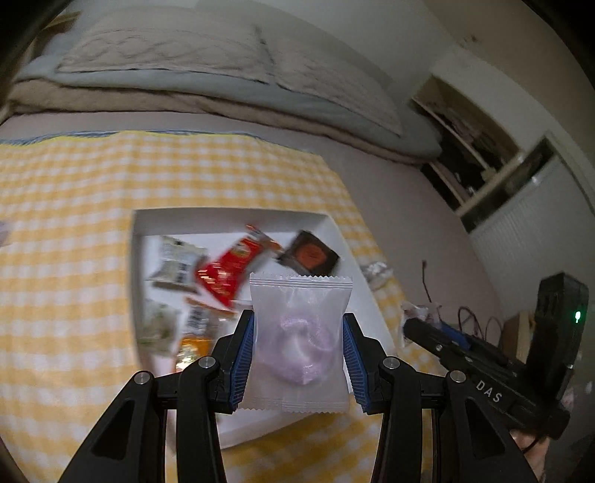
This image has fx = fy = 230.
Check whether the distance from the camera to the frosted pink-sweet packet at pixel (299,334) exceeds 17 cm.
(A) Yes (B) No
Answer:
B
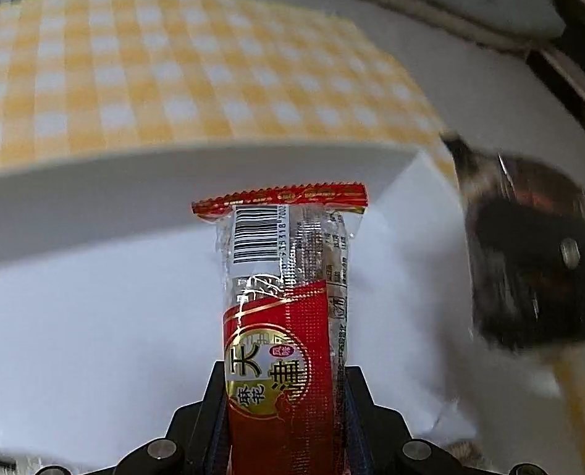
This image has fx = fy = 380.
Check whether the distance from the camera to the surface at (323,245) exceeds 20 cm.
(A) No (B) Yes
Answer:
A
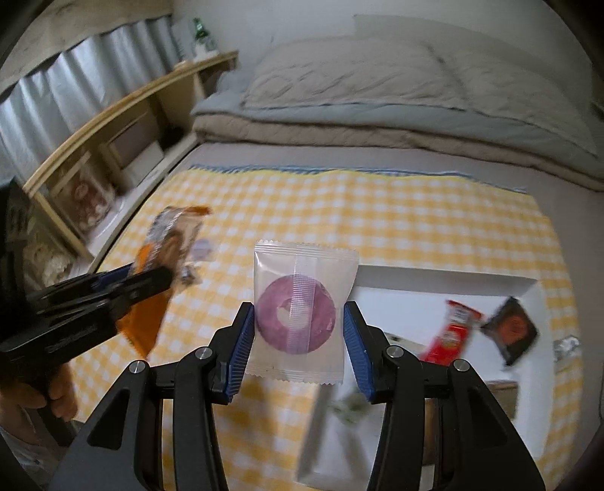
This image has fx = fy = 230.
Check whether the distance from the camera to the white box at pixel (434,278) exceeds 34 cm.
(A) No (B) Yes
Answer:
A
